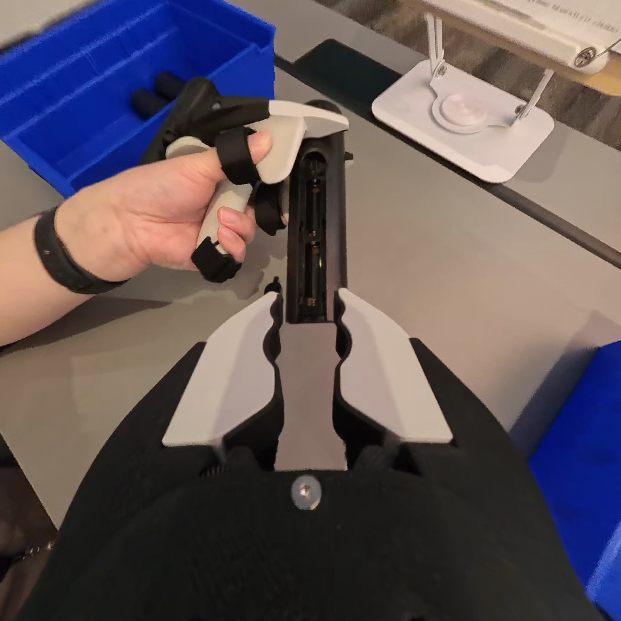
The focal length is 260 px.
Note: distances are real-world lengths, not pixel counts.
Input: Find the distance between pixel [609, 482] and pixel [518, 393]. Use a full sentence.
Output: The straight-line distance between pixel [609, 482] and pixel [518, 393] is 0.102 m.
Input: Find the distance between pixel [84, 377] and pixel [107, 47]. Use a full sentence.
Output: The straight-line distance between pixel [84, 377] and pixel [107, 47] is 0.423 m.
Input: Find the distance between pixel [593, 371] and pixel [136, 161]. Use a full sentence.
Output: The straight-line distance between pixel [593, 371] and pixel [136, 161] is 0.496 m.
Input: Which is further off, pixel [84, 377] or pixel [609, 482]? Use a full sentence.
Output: Checking pixel [84, 377] against pixel [609, 482], the farther from the camera turns out to be pixel [84, 377].
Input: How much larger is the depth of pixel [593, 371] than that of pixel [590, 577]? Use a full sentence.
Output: Pixel [593, 371] is farther from the camera than pixel [590, 577] by 0.118 m.
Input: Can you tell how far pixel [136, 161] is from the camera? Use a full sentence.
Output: Looking through the camera, pixel [136, 161] is about 0.264 m away.
